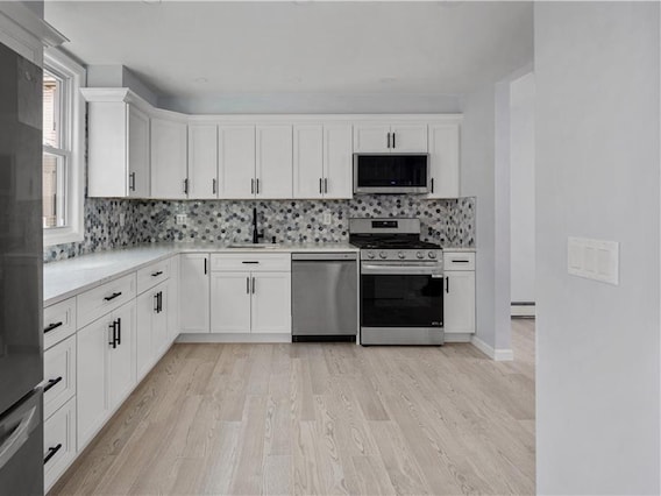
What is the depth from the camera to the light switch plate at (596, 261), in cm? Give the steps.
Edge pixels: (566, 260), (618, 260)
Actual size across the line of sight: about 15.6 cm
Apparent size = 618 - 566 = 52 px
Focal length: about 470 px
Depth = focal length * actual size / apparent size = 470 * 15.6 / 52 = 141.0 cm
